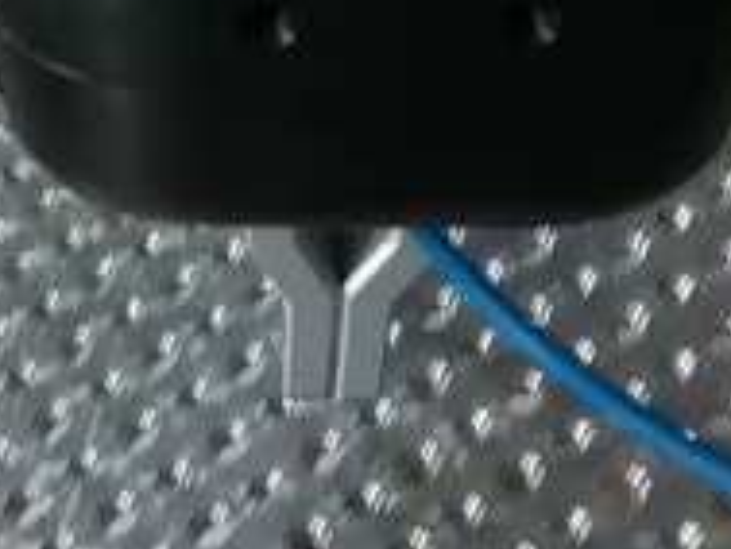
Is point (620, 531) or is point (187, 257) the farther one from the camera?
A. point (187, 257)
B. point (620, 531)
A
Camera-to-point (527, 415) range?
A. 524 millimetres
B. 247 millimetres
B
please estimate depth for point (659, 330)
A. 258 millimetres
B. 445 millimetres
A
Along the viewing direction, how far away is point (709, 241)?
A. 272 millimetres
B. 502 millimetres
A
